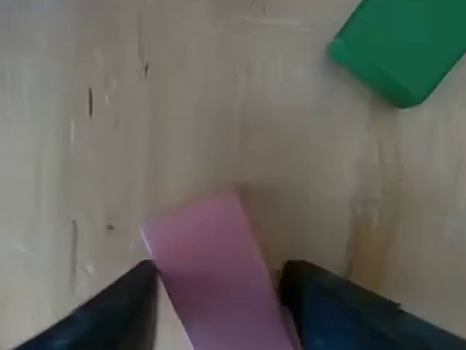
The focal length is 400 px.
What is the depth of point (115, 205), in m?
0.099
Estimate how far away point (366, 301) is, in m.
0.078
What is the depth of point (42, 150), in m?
0.099
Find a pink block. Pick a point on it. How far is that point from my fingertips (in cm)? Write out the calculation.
Where the fingertips would meet: pixel (231, 279), depth ≈ 11.0 cm
Pink block: pixel (221, 297), depth ≈ 8.9 cm
Ahead = object depth - fingertip depth = 8.9 - 11.0 = -2.1 cm
Right of the fingertips ≈ -0.4 cm
Down from the fingertips ≈ 0.1 cm
Total distance = sqrt(ahead^2 + right^2 + down^2) = sqrt((-2.1)^2 + (-0.4)^2 + 0.1^2) = 2.1 cm
